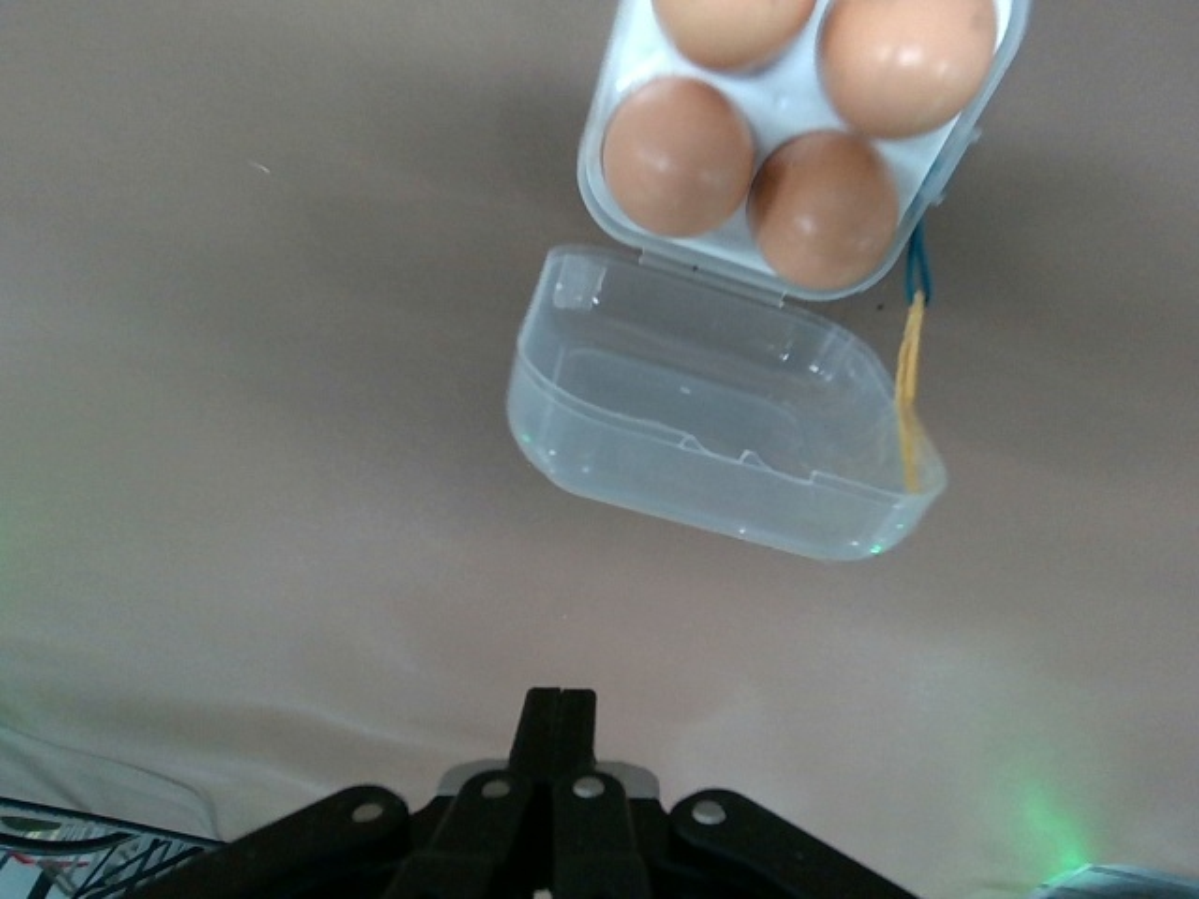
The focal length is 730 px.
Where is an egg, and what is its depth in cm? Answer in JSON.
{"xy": [675, 158], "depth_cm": 19.8}
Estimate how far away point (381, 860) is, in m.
0.10
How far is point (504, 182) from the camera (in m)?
0.25
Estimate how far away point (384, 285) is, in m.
0.28
